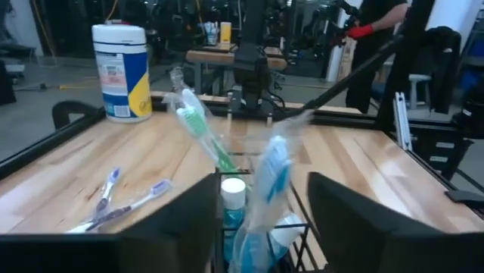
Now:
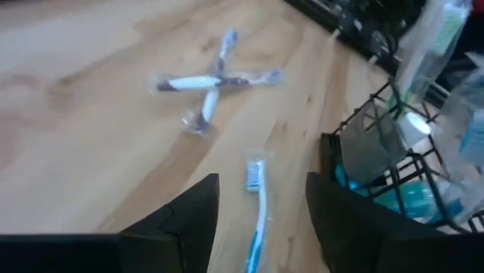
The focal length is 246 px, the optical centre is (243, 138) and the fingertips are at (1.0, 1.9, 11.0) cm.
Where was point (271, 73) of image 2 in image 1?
[155, 186]
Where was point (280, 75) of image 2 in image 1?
[166, 183]
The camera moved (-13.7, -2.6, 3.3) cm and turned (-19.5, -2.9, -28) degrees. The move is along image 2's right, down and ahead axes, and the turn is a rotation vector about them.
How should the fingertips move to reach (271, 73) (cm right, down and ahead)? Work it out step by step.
Same point in image 1: (155, 186)
Lens distortion: small
With the camera's turn undone = (155, 186) rotated by (19.5, 2.9, 28) degrees = (175, 60)
Parallax in x = 175 - 271 = -96 px
Pixels from centre = 175 - 243 = -68 px
Depth = (focal length · move right - pixels from centre · move ahead) / parallax = (246 · (-13.7) - (-68) · 3.3) / (-96) = (-3370.2 - (-224.4)) / (-96) = -3145.8 / (-96) = 32.8 cm
Right of the camera = (x - centre x) · depth / focal length = (271 - 243) · 32.8 / 246 = 3.7 cm
Down from the camera = (y - centre y) · depth / focal length = (73 - 138) · 32.8 / 246 = -8.7 cm
Offset = (right, down, depth) - fingertips = (3.7, -8.7, 32.8) - (1.0, 1.9, 11.0) = (2.7, -10.6, 21.8) cm
Is that point where the fingertips would close? no
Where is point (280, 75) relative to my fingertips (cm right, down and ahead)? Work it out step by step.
Same point in image 1: (166, 183)
Lens distortion: small
With the camera's turn undone = (166, 183) rotated by (19.5, 2.9, 28) degrees = (186, 63)
Parallax in x = 186 - 280 = -94 px
Pixels from centre = 186 - 243 = -57 px
Depth = (focal length · move right - pixels from centre · move ahead) / parallax = (246 · (-13.7) - (-57) · 3.3) / (-94) = (-3370.2 - (-188.1)) / (-94) = -3182.1 / (-94) = 33.9 cm
Right of the camera = (x - centre x) · depth / focal length = (280 - 243) · 33.9 / 246 = 5.1 cm
Down from the camera = (y - centre y) · depth / focal length = (75 - 138) · 33.9 / 246 = -8.7 cm
Offset = (right, down, depth) - fingertips = (5.1, -8.7, 33.9) - (1.0, 1.9, 11.0) = (4.1, -10.6, 22.9) cm
Is that point where the fingertips would close? no
